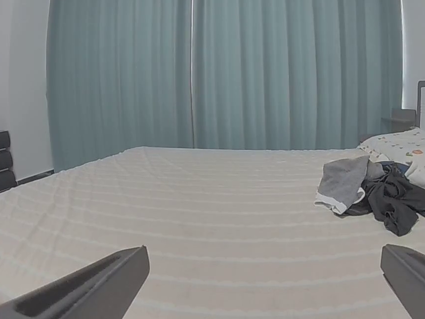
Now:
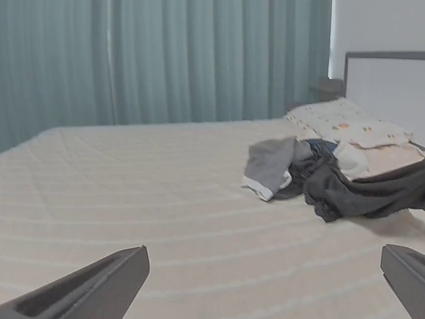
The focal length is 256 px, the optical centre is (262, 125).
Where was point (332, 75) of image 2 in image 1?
[405, 106]
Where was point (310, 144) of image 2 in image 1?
[382, 165]
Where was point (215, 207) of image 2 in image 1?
[289, 219]
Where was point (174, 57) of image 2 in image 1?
[252, 88]
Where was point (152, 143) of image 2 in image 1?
[230, 165]
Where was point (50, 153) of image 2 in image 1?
[134, 166]
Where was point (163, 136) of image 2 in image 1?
[240, 159]
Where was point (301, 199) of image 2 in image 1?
[373, 214]
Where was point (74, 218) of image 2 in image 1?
[156, 217]
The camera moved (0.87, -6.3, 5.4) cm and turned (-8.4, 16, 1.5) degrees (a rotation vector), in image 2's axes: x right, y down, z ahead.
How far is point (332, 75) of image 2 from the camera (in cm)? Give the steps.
In image 1: (405, 106)
Lens distortion: too large to triangulate
Estimated depth ≈ 199.0 cm
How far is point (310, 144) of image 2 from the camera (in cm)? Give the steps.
In image 1: (382, 165)
Lens distortion: too large to triangulate
Estimated depth ≈ 89.7 cm
